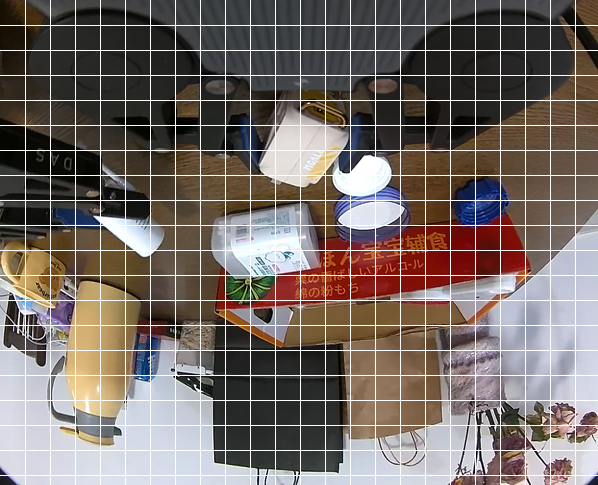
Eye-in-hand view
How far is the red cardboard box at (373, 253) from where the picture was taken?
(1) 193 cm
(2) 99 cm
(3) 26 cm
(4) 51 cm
3
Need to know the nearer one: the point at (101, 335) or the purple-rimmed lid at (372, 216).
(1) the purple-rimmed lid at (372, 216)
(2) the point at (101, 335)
1
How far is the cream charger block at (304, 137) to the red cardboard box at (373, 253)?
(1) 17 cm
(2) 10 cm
1
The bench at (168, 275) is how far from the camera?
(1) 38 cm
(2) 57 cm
1
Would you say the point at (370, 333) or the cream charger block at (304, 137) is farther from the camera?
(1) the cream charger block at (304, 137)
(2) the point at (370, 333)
2
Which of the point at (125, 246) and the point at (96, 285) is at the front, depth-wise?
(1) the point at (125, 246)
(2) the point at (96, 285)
1
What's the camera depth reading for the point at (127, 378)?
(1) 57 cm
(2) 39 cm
2
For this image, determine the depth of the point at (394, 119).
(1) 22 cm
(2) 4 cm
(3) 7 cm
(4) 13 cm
3
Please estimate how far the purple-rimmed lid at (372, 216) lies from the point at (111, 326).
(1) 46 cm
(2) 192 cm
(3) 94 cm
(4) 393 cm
1
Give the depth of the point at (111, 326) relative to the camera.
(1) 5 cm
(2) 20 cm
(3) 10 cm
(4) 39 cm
4
